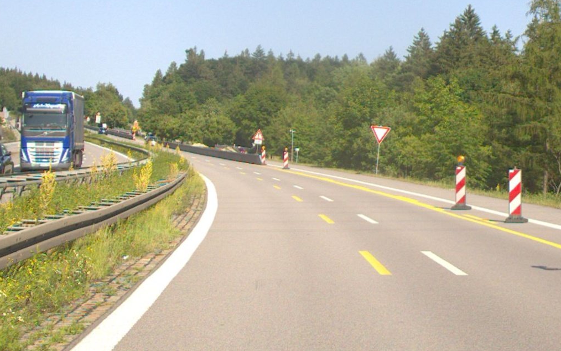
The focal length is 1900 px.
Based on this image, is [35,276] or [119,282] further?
[119,282]

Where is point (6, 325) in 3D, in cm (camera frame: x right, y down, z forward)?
(-220, 120, 1528)

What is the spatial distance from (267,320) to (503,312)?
2.57 metres

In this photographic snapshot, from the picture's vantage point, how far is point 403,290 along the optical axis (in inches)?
850

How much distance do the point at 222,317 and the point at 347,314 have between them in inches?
49.8

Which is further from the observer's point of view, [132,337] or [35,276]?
[35,276]

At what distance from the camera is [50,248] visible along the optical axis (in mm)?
18842

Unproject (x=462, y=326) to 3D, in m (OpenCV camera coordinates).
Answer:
(1.65, 1.36, 17.21)

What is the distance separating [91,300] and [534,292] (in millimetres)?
5109

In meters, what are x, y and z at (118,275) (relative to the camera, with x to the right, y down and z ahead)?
(-1.98, 1.21, 23.22)

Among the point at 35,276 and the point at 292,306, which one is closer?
the point at 35,276

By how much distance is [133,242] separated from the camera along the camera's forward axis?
2744cm

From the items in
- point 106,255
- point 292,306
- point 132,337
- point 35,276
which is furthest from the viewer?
point 106,255

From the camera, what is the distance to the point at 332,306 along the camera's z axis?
758 inches

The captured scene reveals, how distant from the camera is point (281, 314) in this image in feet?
60.4

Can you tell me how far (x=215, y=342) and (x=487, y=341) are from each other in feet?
7.40

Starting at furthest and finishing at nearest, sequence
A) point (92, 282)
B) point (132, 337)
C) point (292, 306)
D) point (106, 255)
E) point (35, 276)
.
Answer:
point (106, 255) → point (92, 282) → point (292, 306) → point (35, 276) → point (132, 337)

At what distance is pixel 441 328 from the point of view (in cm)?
1710

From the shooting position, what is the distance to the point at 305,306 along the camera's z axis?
1927 centimetres

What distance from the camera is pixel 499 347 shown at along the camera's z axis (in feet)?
50.2

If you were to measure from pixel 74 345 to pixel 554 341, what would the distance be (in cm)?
397

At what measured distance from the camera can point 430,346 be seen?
50.3ft

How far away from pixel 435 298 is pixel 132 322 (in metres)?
4.13
